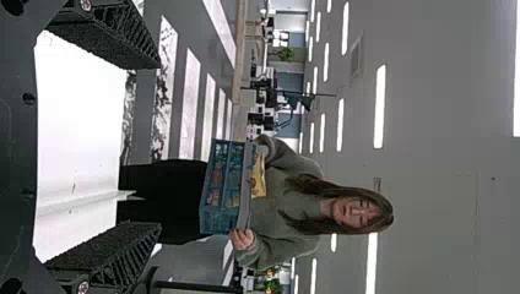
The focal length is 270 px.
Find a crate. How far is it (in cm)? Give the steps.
Location: (226, 192)
Opposite edges: (222, 232), (231, 141)
Span in the image = sqrt((231 - 222)^2 + (232 - 141)^2) = 91 px
Real span: about 33.1 cm
Distance = focal length * real span / span in the image = 270 * 33.1 / 91 = 98.2 cm
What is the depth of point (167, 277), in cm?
291.9
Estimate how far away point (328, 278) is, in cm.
656.0
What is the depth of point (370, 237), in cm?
409.9
